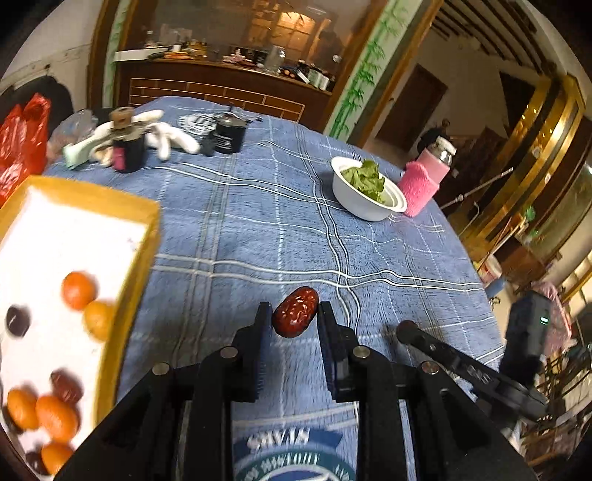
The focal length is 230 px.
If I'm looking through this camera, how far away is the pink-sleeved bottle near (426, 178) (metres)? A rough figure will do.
0.38
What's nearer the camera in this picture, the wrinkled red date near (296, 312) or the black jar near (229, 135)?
wrinkled red date
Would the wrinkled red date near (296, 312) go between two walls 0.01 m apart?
Nope.
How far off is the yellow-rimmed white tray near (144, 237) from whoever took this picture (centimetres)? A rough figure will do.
16
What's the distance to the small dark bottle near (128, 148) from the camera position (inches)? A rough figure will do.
9
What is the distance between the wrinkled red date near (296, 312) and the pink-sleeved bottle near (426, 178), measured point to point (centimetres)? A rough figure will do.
39
